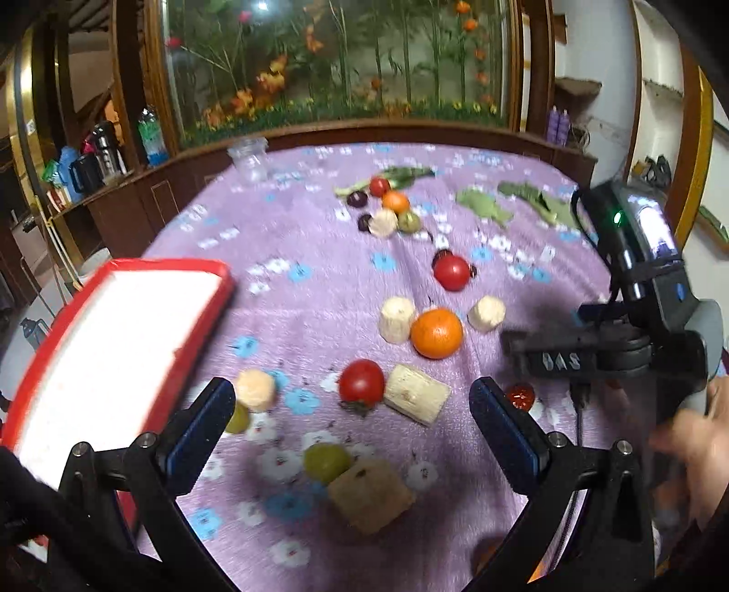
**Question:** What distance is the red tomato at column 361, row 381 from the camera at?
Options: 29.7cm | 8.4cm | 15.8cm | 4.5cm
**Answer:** 15.8cm

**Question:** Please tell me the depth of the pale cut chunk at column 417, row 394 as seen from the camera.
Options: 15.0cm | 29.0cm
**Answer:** 15.0cm

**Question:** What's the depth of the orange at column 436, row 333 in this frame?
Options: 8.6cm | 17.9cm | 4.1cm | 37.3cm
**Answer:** 17.9cm

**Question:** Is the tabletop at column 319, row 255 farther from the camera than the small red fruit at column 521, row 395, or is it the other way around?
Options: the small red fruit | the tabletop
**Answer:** the tabletop

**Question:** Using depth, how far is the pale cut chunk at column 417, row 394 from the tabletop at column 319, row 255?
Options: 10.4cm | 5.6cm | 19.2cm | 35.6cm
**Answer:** 19.2cm

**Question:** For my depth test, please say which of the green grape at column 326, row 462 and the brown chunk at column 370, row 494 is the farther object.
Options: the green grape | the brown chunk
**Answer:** the green grape

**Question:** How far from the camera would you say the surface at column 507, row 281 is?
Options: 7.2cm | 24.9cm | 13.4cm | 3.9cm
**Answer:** 24.9cm

